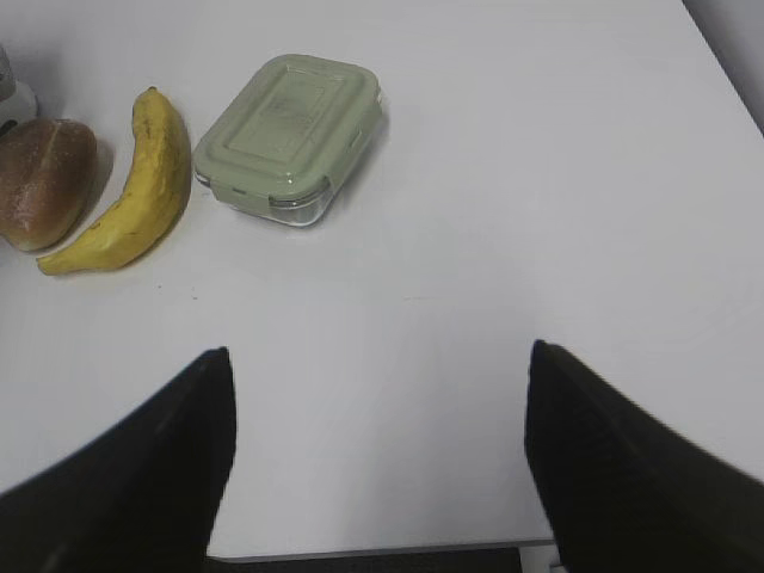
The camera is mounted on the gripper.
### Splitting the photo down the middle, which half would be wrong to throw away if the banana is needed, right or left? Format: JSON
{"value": "left"}

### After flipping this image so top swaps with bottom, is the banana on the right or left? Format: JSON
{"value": "left"}

